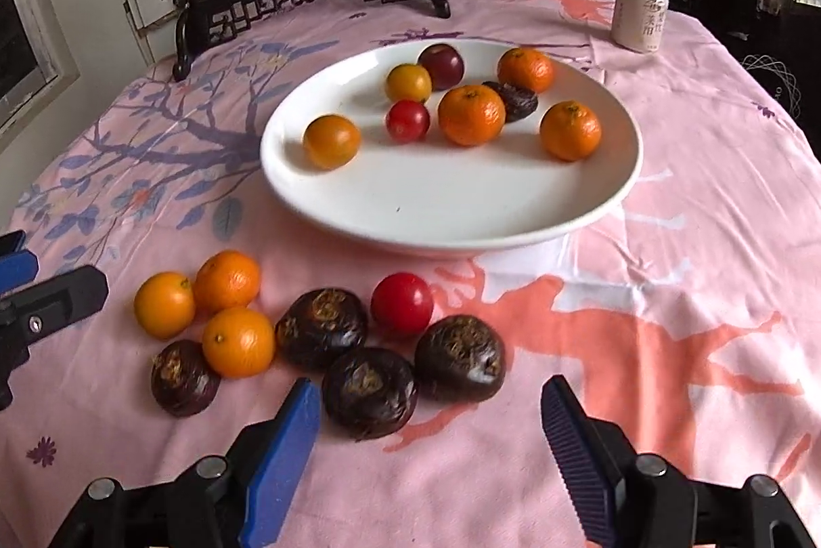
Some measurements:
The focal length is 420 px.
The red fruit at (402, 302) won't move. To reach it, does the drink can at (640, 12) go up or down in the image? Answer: down
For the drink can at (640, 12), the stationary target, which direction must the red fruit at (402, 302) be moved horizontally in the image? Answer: right
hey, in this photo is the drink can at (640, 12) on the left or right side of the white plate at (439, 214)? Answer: right
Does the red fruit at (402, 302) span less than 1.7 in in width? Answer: Yes.
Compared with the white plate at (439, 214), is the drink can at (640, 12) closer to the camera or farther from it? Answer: farther
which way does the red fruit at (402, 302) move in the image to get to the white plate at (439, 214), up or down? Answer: up
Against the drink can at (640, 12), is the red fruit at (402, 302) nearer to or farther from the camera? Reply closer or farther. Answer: closer
